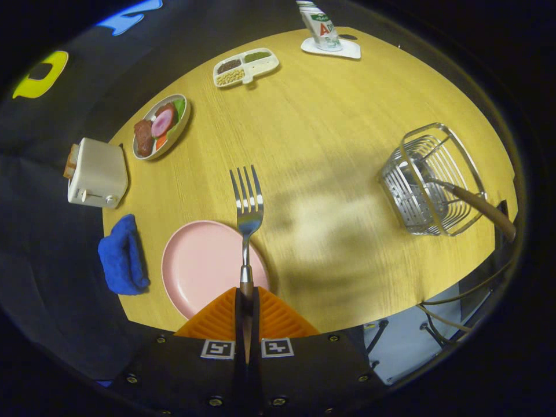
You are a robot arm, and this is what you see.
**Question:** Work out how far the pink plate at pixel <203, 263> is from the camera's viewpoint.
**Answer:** I'd estimate 26.5 centimeters.

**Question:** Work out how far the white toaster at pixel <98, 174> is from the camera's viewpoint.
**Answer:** I'd estimate 28.4 centimeters.

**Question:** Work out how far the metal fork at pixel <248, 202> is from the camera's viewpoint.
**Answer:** I'd estimate 16.2 centimeters.

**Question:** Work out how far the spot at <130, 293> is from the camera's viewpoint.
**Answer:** I'd estimate 27.2 centimeters.

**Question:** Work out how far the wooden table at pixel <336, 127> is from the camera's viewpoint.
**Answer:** I'd estimate 24.7 centimeters.

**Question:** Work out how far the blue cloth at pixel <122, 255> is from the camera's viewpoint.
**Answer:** I'd estimate 27.3 centimeters.

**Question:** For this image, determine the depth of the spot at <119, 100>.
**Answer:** Approximately 36.8 centimeters.

